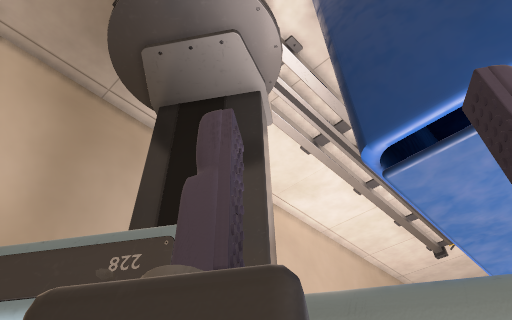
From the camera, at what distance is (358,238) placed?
207.4 cm

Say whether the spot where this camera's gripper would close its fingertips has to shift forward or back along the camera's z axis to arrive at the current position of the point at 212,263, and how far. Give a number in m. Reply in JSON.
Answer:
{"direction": "back", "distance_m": 0.042}

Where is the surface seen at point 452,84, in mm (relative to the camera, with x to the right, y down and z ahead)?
(286, -110, 512)

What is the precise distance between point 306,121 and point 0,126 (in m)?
0.994

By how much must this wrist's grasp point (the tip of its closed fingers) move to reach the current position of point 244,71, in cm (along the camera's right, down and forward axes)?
(-2.4, -21.5, 78.3)

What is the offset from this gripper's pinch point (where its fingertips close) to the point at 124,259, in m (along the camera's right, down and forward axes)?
(-0.115, 0.102, 0.202)

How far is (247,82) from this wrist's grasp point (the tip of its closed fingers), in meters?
0.831

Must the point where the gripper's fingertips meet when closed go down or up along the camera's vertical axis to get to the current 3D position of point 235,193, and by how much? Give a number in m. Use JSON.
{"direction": "down", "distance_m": 0.021}

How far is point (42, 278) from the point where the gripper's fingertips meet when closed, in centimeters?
30.4

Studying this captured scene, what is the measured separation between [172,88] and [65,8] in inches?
17.20

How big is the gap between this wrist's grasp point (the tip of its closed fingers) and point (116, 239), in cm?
27.0

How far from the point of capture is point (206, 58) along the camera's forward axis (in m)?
0.871

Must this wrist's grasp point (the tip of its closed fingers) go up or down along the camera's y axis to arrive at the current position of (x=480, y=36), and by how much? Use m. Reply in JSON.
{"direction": "up", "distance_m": 0.170}

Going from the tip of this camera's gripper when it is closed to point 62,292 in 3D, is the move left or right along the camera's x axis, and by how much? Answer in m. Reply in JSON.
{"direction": "left", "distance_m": 0.016}

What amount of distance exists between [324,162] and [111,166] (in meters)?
0.846

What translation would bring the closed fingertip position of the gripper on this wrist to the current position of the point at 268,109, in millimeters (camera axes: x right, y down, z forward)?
(41, -131, 877)

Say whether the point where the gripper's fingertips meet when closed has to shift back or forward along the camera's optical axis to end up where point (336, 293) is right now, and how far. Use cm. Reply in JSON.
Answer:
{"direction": "back", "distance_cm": 6.1}

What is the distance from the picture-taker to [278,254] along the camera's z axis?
1.603 meters

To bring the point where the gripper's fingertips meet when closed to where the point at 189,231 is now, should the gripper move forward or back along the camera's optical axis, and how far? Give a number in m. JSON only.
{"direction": "back", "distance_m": 0.035}

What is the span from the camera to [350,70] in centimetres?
69.7
